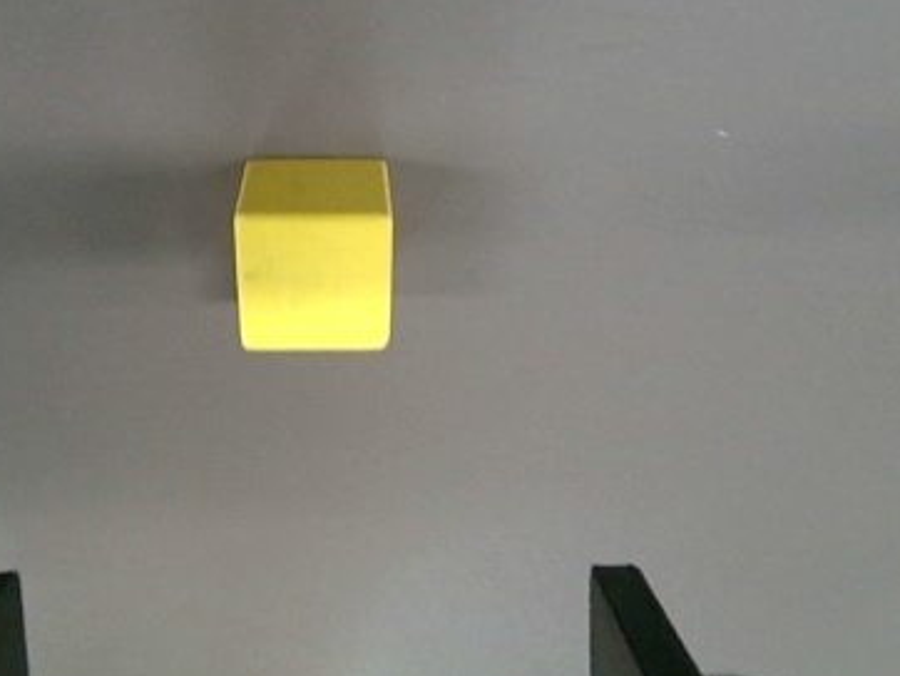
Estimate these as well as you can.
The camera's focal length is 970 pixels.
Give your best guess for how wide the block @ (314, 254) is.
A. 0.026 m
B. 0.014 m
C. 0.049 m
C. 0.049 m
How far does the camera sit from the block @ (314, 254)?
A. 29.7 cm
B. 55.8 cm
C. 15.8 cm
A. 29.7 cm
